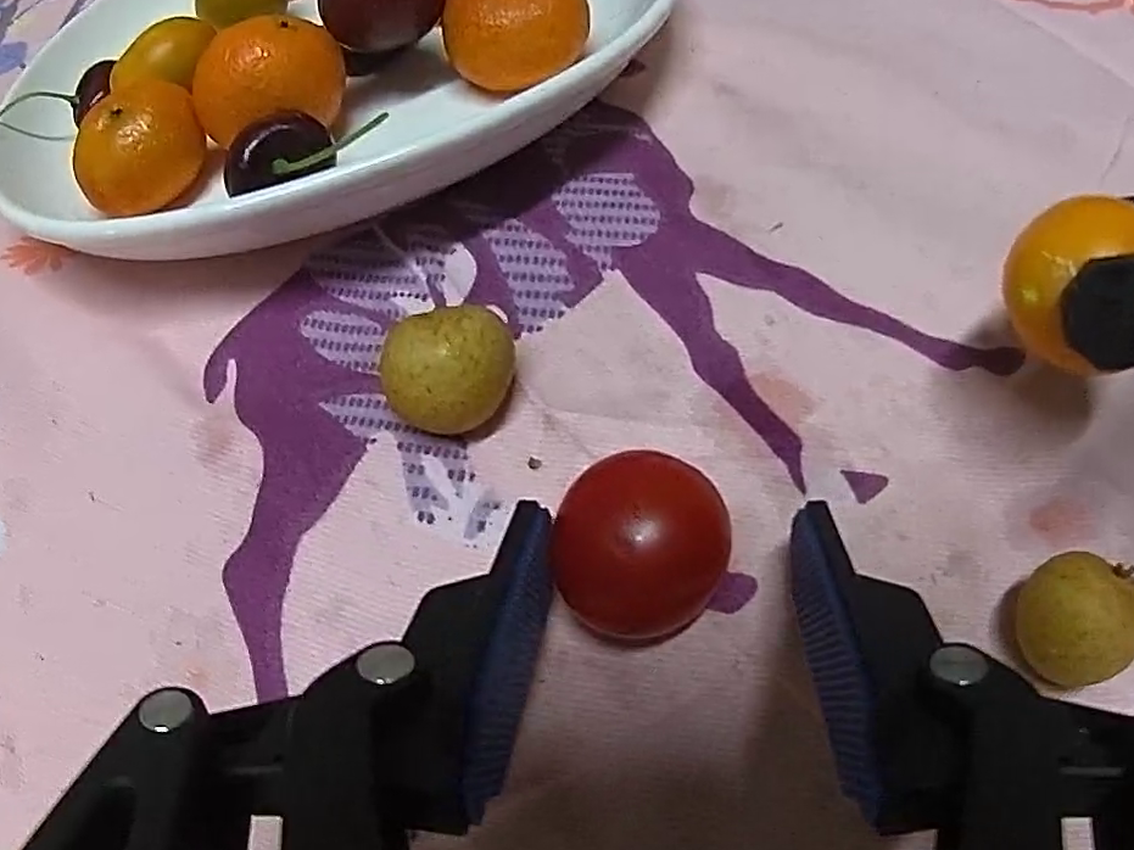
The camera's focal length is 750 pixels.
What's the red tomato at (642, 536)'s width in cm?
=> About 2.8 cm across.
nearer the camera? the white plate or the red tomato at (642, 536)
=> It's the red tomato.
